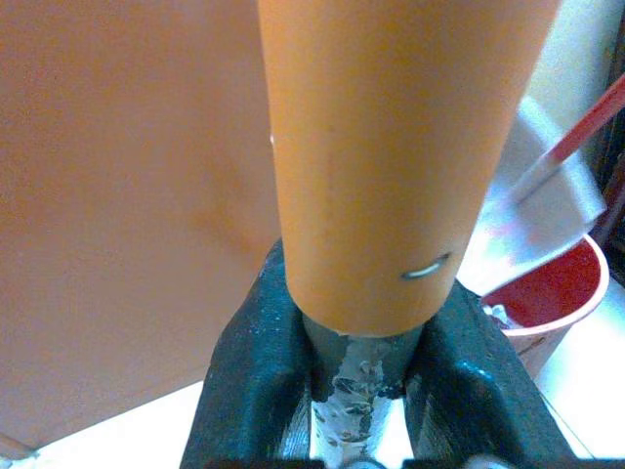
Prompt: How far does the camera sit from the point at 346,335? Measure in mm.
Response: ~63mm

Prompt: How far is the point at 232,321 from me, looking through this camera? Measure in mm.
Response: ~68mm

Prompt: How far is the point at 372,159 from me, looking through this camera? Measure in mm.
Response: ~53mm

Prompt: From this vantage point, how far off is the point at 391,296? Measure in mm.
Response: ~58mm

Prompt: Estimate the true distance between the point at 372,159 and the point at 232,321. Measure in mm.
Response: ~37mm

